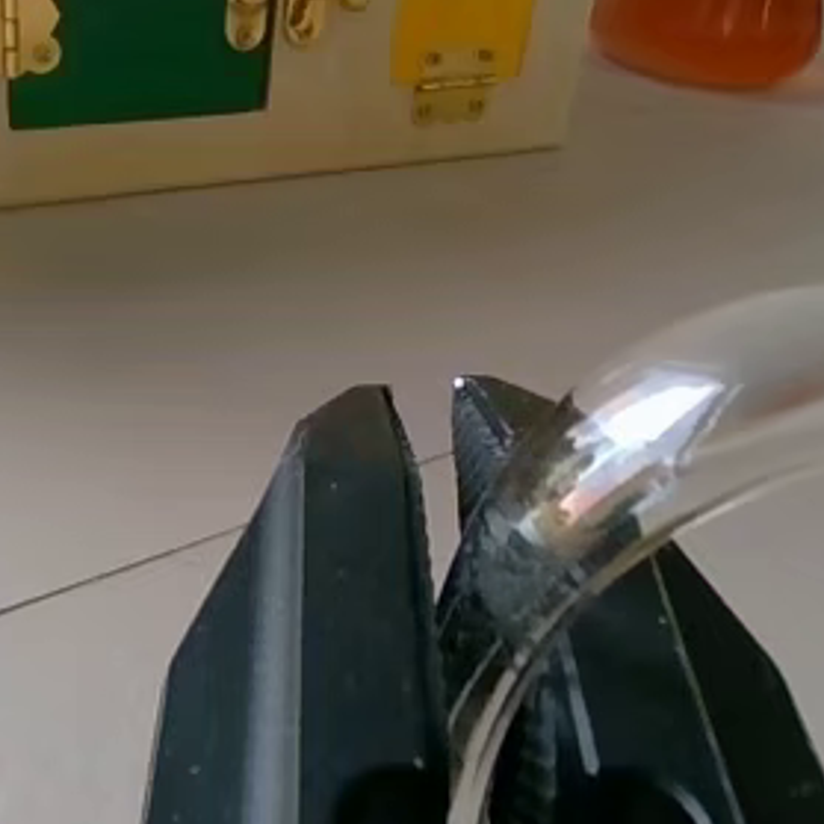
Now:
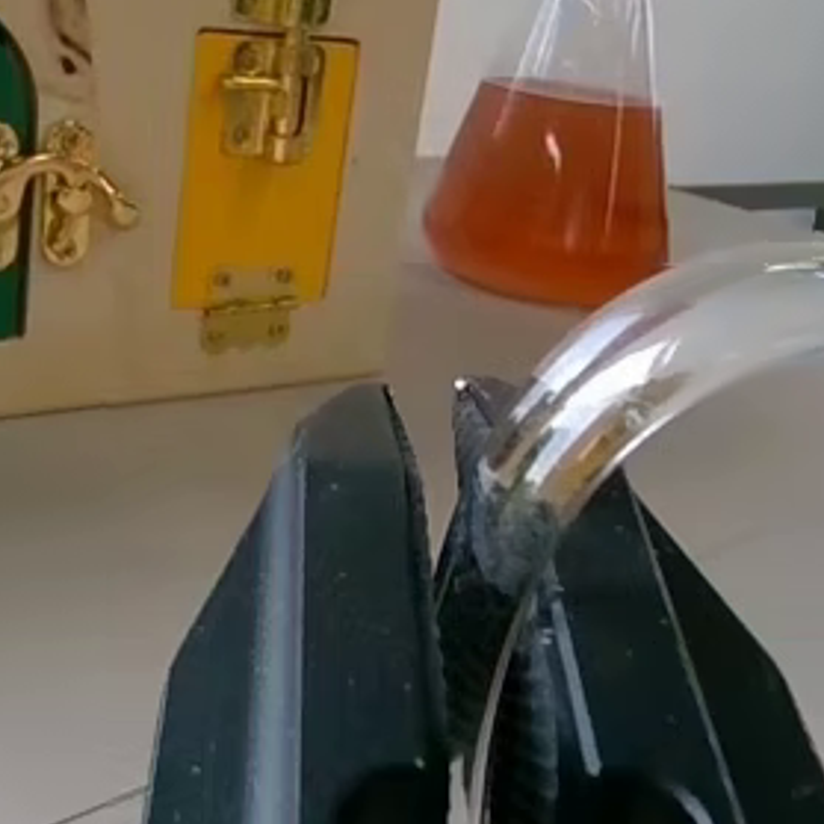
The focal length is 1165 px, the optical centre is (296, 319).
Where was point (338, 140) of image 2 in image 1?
out of view
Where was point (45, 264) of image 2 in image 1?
[287, 43]
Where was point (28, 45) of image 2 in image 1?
out of view
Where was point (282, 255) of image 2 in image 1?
[485, 36]
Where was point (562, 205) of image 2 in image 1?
out of view
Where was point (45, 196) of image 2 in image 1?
out of view
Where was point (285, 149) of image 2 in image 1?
out of view
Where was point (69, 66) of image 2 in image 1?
out of view
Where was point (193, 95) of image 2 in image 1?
out of view
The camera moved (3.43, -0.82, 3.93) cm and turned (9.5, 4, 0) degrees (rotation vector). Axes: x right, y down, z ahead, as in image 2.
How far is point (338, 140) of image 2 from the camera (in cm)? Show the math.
Match in image 1: out of view, so can't triangulate
Depth ≈ 30.7 cm
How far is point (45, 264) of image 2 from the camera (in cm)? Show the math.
Match in image 1: (287, 43)
Lens distortion: small
With the camera's turn undone = (287, 43) rotated by (-9.5, -4, 0) degrees = (207, 241)
Parallax in x = 207 − 45 = 162 px
Pixels from centre = 207 − 296 = -89 px
Depth = (focal length × move right − pixels from centre × move ahead) ÷ parallax = (1165 × 3.43 − (-89) × 3.93) ÷ 162 = (3995.95 − (-349.77)) ÷ 162 = 4345.72 ÷ 162 = 26.8 cm
